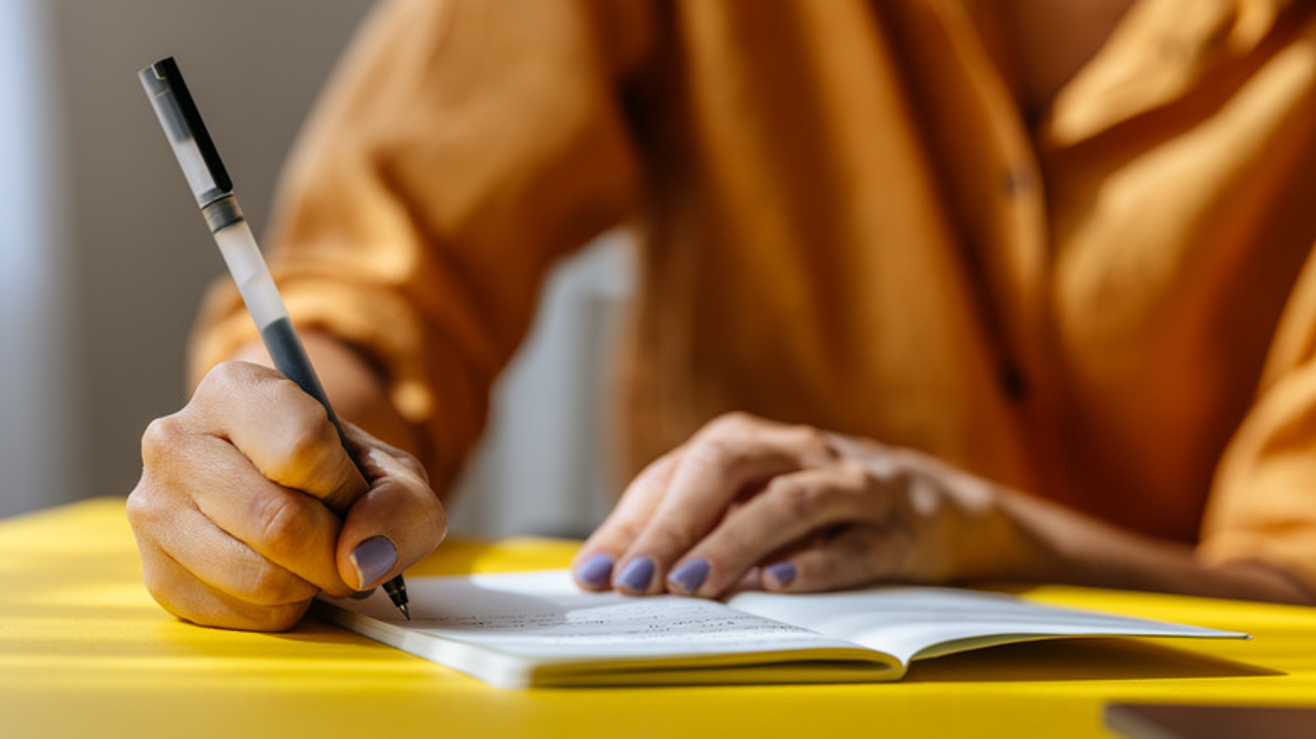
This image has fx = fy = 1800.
What's the distance from my viewpoint to the pen at [240, 245]? Use centimeters. A rough figure will do.
about 44 cm
Measure the straight-line distance from the pen at [240, 245] to the pen cap at [186, 132]. Use centimeters. A rough figure will do.
about 3 cm
longest dimension the pen at [240, 245]
Use centimeters. A rough figure will do.
about 15 cm
